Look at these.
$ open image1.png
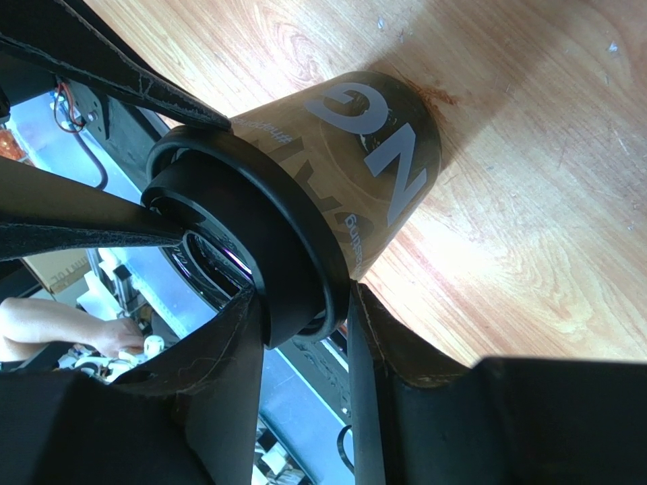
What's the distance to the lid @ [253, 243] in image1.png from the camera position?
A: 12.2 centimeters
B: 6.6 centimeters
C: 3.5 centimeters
A

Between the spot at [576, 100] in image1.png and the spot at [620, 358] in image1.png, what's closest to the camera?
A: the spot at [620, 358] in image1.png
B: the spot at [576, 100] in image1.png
B

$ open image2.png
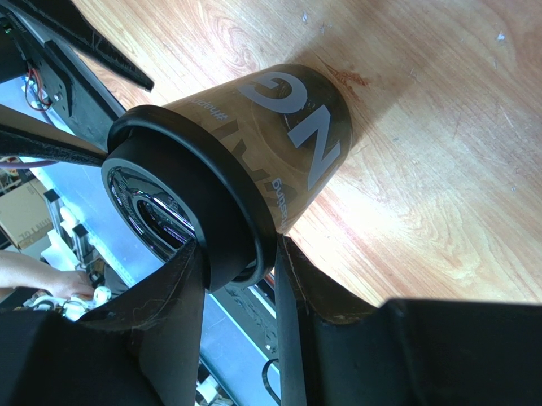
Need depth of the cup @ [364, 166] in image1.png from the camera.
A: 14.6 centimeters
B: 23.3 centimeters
A

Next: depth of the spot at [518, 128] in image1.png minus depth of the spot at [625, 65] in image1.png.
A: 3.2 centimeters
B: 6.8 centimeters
A

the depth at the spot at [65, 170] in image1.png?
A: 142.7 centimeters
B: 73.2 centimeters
B

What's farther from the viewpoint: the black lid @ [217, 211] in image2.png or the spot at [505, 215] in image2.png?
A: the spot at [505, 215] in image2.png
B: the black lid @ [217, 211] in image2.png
A

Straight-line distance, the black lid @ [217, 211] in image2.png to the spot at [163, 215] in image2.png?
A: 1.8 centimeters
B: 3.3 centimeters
B

